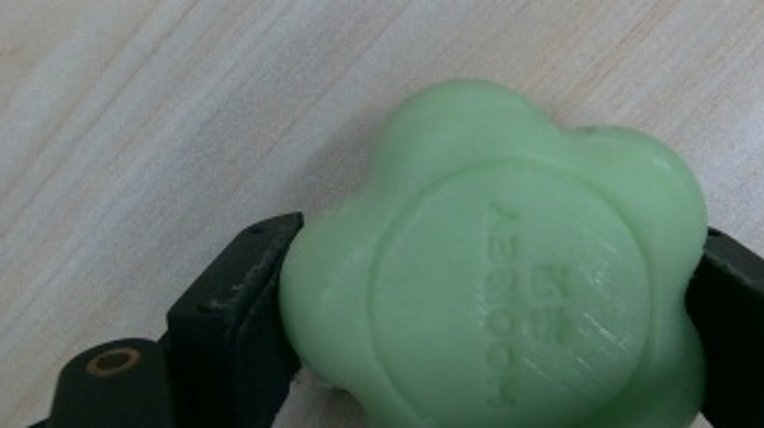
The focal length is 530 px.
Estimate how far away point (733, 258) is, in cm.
7.9
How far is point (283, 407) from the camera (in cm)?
10.6
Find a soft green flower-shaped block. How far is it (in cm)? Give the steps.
Position in the image: (482, 288)
Edge pixels: (281, 293), (682, 293)
Size in pixels = 682 - 281 = 401 px
Actual size ≈ 5.3 cm
Distance = focal length · actual size / size in pixels = 530 · 5.3 / 401 = 7.0 cm
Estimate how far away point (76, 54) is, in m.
0.106
